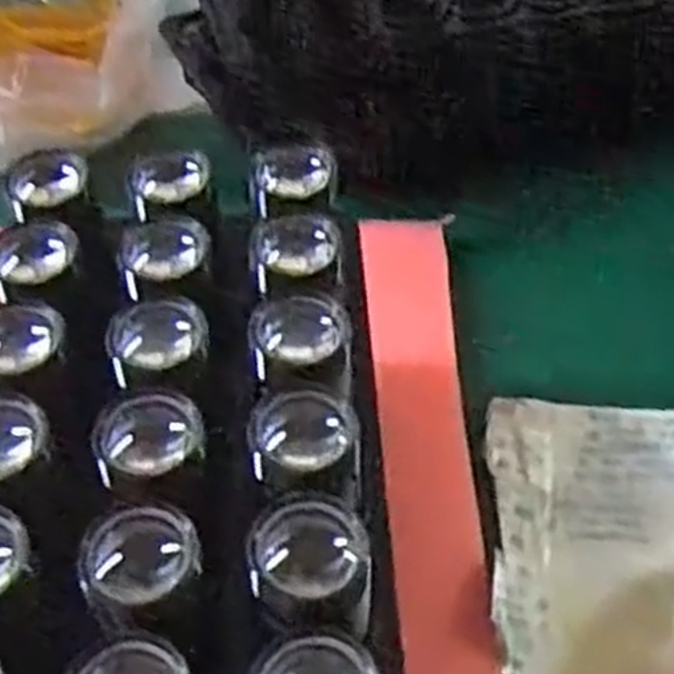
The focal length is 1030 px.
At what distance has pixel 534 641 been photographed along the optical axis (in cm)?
29.7

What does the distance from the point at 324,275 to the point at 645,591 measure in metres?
0.150

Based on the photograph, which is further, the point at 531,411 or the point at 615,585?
the point at 531,411

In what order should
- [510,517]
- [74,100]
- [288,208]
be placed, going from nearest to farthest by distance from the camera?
[288,208]
[510,517]
[74,100]

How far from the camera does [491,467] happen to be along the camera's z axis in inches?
13.11

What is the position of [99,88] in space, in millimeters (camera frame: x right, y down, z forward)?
(-93, -98, 396)

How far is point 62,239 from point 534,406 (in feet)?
0.587

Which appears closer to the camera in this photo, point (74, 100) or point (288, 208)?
point (288, 208)

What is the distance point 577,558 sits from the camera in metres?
0.317

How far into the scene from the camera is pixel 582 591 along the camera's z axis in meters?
0.310

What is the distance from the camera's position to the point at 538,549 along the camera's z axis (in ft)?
1.034

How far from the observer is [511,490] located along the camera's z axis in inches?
12.92

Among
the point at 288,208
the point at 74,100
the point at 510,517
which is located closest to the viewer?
the point at 288,208

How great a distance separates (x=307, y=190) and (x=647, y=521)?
157 mm

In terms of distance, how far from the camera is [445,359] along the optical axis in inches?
13.56

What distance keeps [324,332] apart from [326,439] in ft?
0.095

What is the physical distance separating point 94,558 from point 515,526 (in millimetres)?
162

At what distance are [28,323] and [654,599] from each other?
0.202m

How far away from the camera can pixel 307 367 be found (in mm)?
221

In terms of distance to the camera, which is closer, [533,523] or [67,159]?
[67,159]

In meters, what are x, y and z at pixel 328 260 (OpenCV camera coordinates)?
(-0.002, -0.018, 0.242)

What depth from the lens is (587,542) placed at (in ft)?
1.052

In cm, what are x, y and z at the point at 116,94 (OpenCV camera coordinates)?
(-8.9, -9.8, 40.7)
